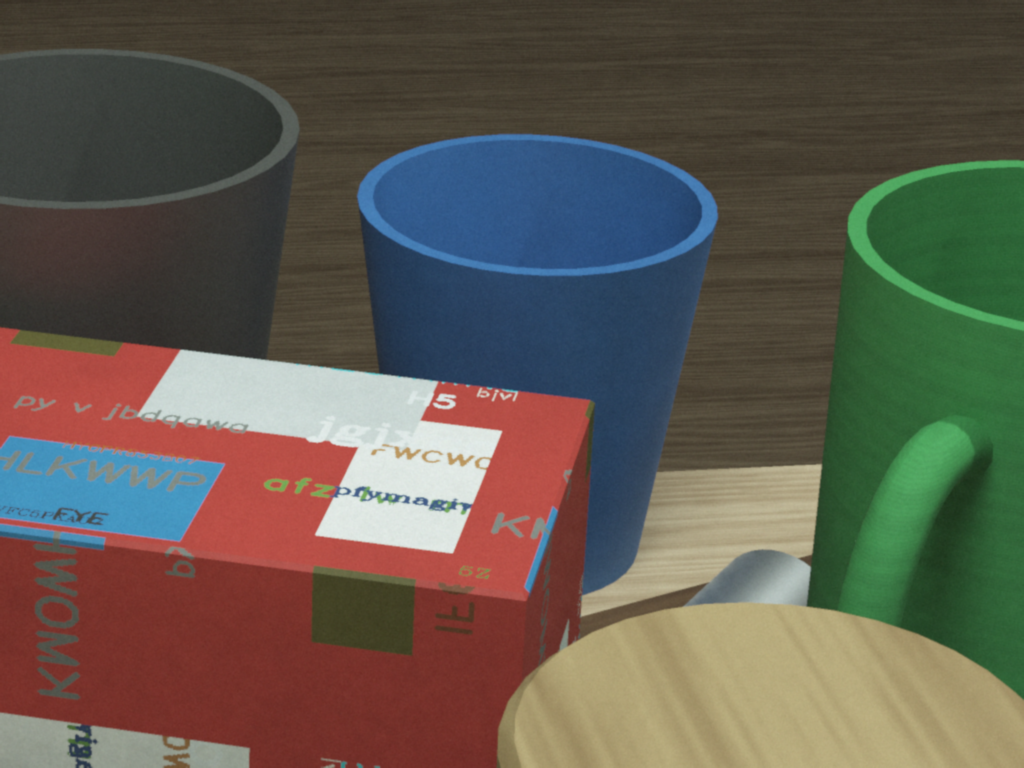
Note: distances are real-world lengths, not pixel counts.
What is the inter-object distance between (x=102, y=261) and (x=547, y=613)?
0.349 ft

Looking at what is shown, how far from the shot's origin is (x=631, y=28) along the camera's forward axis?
319.5 centimetres

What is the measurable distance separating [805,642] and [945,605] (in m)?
0.085

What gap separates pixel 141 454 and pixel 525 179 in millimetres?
162

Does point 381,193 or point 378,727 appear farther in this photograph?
point 381,193

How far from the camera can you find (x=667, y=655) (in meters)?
0.377

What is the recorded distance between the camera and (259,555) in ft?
1.414

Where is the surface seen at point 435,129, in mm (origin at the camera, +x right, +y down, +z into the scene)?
(-77, -255, 2896)

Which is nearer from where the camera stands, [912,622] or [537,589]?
[537,589]

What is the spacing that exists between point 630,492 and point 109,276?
126 millimetres

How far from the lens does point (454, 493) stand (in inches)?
17.76

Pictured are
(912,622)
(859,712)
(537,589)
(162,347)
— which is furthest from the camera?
(162,347)

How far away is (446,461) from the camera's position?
46.1 centimetres

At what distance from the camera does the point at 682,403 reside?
7.789ft

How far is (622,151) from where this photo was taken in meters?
0.592

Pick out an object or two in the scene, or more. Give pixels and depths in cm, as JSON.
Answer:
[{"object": "cup", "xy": [546, 313], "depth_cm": 54.0}]

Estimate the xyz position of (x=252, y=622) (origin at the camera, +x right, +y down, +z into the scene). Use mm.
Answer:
(-39, 36, 435)

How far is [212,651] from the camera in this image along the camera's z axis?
43.8 cm
